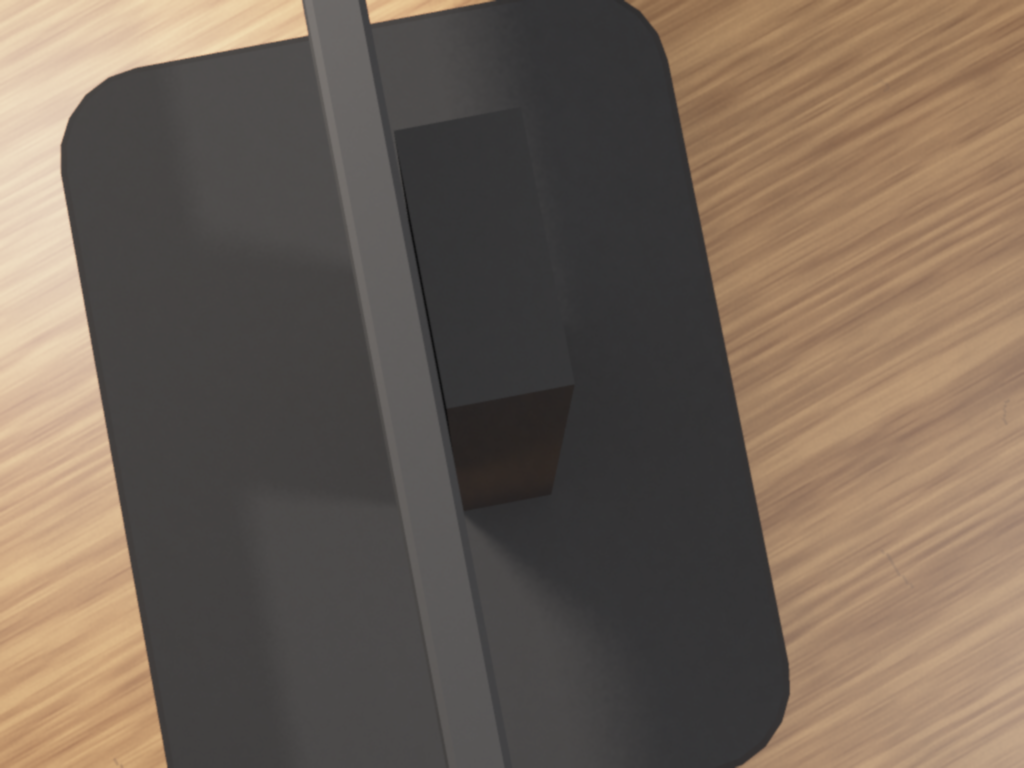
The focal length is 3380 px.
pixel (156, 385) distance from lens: 919 mm
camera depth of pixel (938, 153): 937 mm
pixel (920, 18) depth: 941 mm
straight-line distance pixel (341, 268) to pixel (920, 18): 176 mm
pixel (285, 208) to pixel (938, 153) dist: 181 mm
